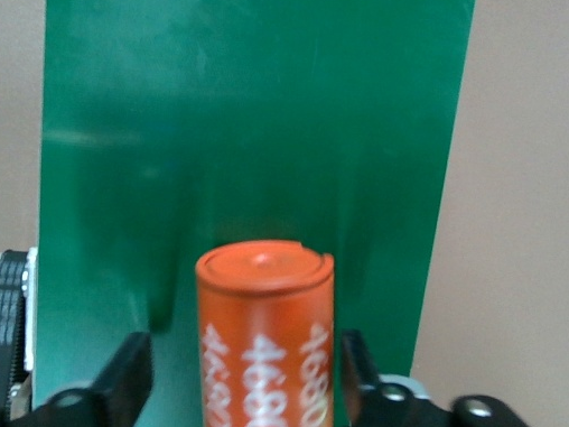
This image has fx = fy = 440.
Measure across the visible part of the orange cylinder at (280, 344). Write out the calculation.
Physical size ≈ 4.4 cm
Edges: (199, 344), (333, 344)
Size in pixels = 333 - 199 = 134 px
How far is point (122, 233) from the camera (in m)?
0.155
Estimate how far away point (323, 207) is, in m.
0.163
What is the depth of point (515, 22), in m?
0.240
